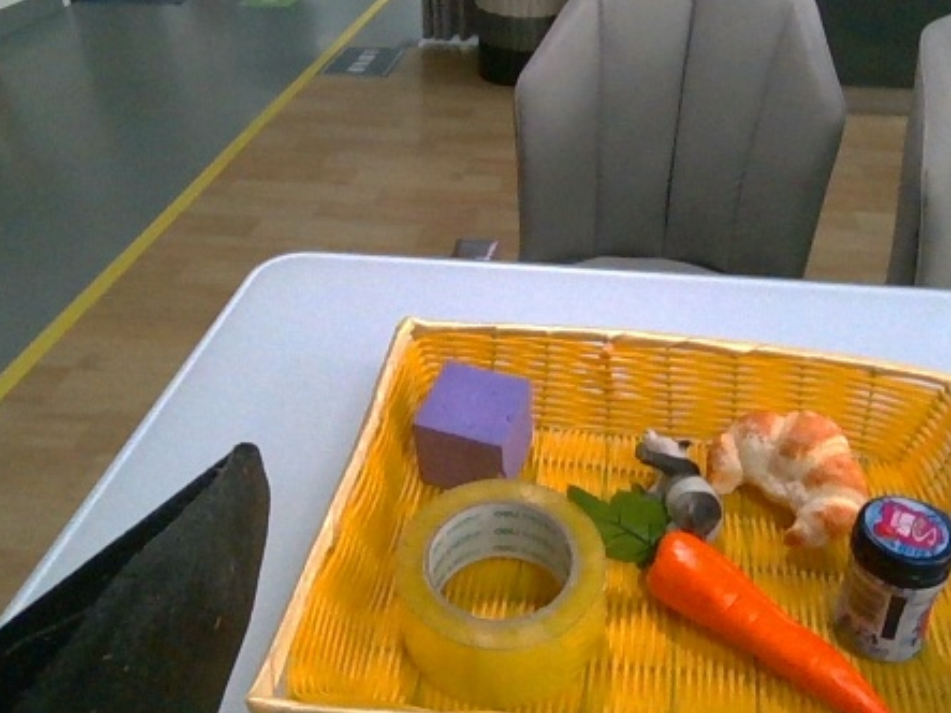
Operator: Must the jaws be moved left so they line up with the tape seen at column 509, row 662? True or false?
Robot: true
Operator: by how far is the tape above or below the gripper axis in the wrist cam image
Robot: down by 29 cm
Operator: how much further does the gripper need to advance to be level with the tape
Robot: around 19 cm
